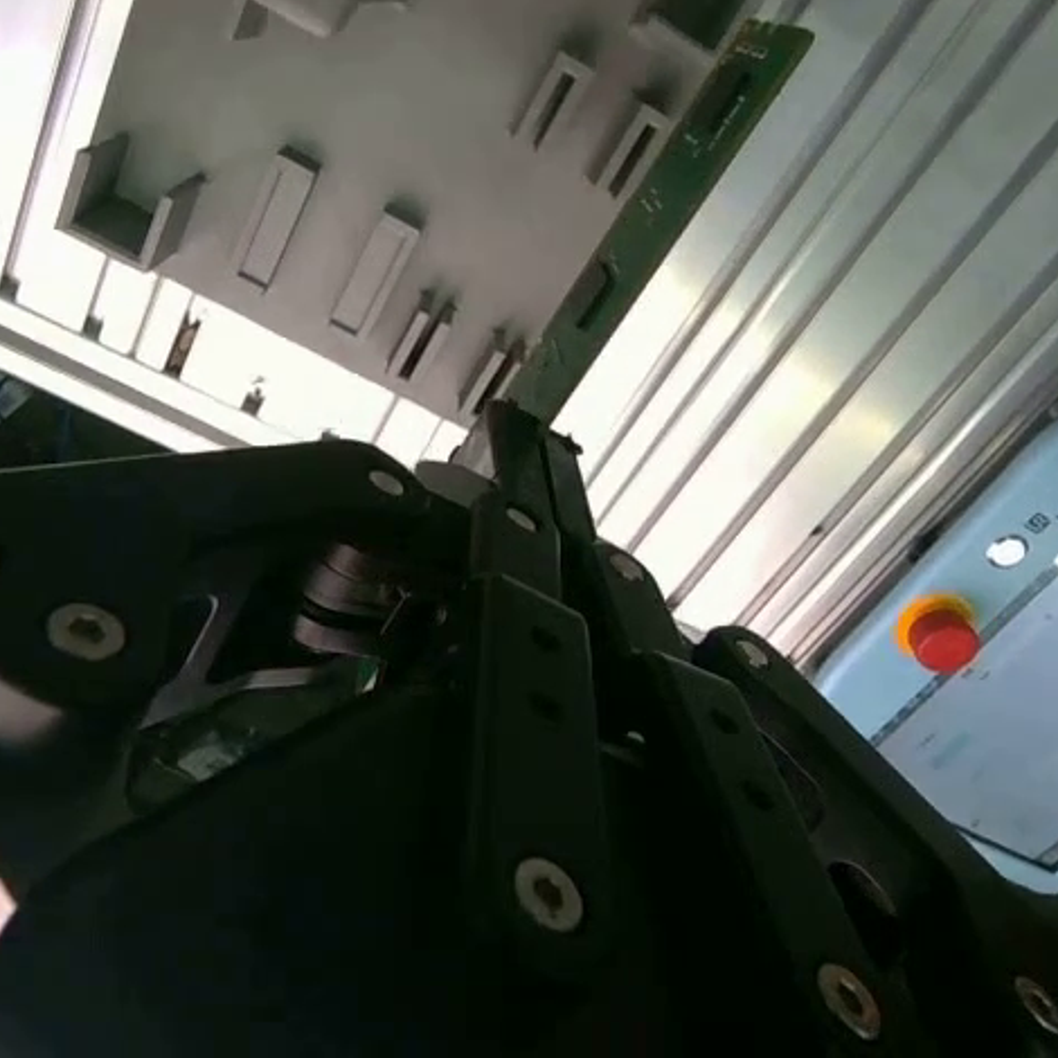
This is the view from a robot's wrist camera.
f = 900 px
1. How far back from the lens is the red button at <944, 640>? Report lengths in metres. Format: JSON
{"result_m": 0.414}
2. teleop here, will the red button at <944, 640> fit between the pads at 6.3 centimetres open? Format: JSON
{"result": true}
